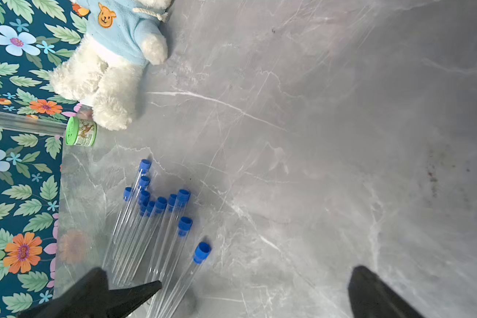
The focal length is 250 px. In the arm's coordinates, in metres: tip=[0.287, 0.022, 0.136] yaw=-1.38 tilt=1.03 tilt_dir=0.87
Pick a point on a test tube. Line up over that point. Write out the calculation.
Test tube: at (185, 222)
Going straight down, the gripper lands at: (348, 250)
Error right in the picture ≈ -0.185 m
Error up in the picture ≈ 0.012 m
Picture right, in the arm's axes = (cos(yaw), sin(yaw)) = (cos(-1.38), sin(-1.38)) = (0.190, -0.982)
Picture up, in the arm's axes = (-sin(yaw), cos(yaw)) = (0.982, 0.190)
Move = error right × picture right + error up × picture up = -0.185 × (0.190, -0.982) + 0.012 × (0.982, 0.190) = (-0.023, 0.184) m
Target = tip + move = (0.287, 0.022) + (-0.023, 0.184) = (0.264, 0.206) m
Distance to move = √((-0.023)² + 0.184²) = 0.185 m
Lined up before the move (within 0.02 m)? 0.185 ≥ 0.02, so no
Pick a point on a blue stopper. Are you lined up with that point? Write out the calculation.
Blue stopper: at (201, 251)
Going straight down, the gripper lands at: (348, 250)
Error right in the picture ≈ -0.158 m
Error up in the picture ≈ -0.016 m
Picture right, in the arm's axes = (cos(yaw), sin(yaw)) = (cos(-1.38), sin(-1.38)) = (0.190, -0.982)
Picture up, in the arm's axes = (-sin(yaw), cos(yaw)) = (0.982, 0.190)
Move = error right × picture right + error up × picture up = -0.158 × (0.190, -0.982) + (-0.016) × (0.982, 0.190) = (-0.046, 0.152) m
Target = tip + move = (0.287, 0.022) + (-0.046, 0.152) = (0.241, 0.174) m
Distance to move = √((-0.046)² + 0.152²) = 0.159 m
Lined up (within 0.02 m)? 0.159 ≥ 0.02, so no
